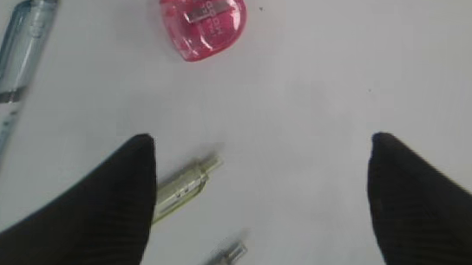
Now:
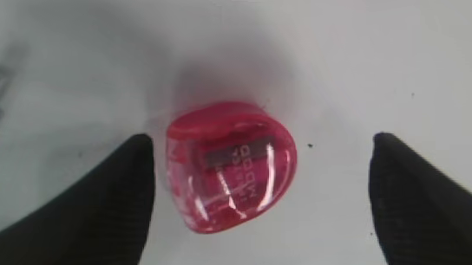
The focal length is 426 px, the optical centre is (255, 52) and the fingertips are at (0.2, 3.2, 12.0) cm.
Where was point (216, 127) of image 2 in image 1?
out of view
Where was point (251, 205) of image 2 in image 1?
[218, 42]
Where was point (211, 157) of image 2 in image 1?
[190, 11]
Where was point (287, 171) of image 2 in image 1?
[240, 19]
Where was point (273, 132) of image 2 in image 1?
out of view
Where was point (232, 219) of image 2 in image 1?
[207, 52]
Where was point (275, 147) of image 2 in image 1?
[230, 4]
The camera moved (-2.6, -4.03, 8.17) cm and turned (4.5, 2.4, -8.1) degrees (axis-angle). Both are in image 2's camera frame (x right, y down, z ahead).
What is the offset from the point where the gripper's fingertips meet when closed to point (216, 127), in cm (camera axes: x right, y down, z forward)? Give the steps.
Match in image 1: out of view, so can't triangulate
Depth by eye ~ 13.0 cm
Right of the camera = (x - centre x) * depth / focal length = (216 - 255) * 13.0 / 426 = -1.2 cm
Down from the camera = (y - centre y) * depth / focal length = (127 - 52) * 13.0 / 426 = 2.3 cm
Offset = (right, down, depth) - fingertips = (-1.2, 2.3, 13.0) - (0.2, 3.2, 12.0) = (-1.4, -0.9, 1.0) cm
Between the fingers? maybe
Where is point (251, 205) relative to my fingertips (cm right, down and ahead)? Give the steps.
Match in image 1: (218, 42)
Lens distortion: small
With the camera's turn undone = (218, 42) rotated by (-4.5, -2.4, 8.1) degrees = (199, 69)
Parallax in y = 69 - 205 = -136 px
Pixels from centre = 69 - 52 = 17 px
Depth = (focal length * move down - pixels from centre * move ahead) / parallax = (426 * (-4.03) - 17 * 8.17) / (-136) = (-1716.78 - 138.89) / (-136) = -1855.67 / (-136) = 13.6 cm
Right of the camera = (x - centre x) * depth / focal length = (251 - 255) * 13.6 / 426 = -0.1 cm
Down from the camera = (y - centre y) * depth / focal length = (205 - 52) * 13.6 / 426 = 4.9 cm
Offset = (right, down, depth) - fingertips = (-0.1, 4.9, 13.6) - (0.2, 3.2, 12.0) = (-0.3, 1.7, 1.6) cm
Between the fingers? no
